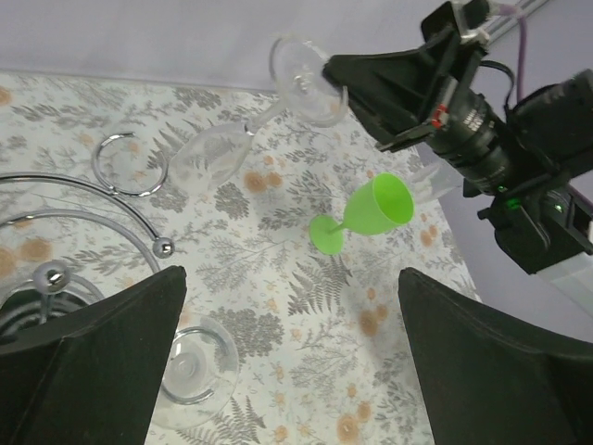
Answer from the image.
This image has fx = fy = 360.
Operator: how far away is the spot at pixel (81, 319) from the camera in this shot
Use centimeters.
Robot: The spot at pixel (81, 319) sits about 8.9 centimeters away.
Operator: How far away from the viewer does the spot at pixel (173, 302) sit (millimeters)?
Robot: Close to 135 millimeters.
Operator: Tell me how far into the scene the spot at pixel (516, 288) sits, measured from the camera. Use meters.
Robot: Maybe 0.830 meters.
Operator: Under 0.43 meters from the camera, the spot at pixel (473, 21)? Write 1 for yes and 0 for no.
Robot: 1
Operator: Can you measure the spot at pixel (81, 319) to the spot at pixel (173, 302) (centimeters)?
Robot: Roughly 4.7 centimeters in a straight line.
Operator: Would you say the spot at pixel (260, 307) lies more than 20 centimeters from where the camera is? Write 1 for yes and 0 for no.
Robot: 1
